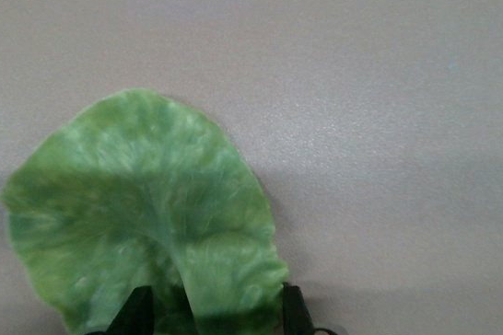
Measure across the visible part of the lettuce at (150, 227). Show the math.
Actual span ≈ 12.1 cm
Opposite edges: (7, 180), (287, 273)
Span in pixels = √((287 − 7)² + (273 − 180)²) = 295 px
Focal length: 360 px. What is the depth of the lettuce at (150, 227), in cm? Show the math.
Depth = focal length × actual span / span in pixels = 360 × 12.1 / 295 = 14.8 cm
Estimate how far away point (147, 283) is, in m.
0.151
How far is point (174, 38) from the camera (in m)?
0.155
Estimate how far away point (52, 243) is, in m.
0.151
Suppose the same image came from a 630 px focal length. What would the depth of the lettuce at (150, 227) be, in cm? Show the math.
Depth = focal length × actual span / span in pixels = 630 × 12.1 / 295 = 25.8 cm
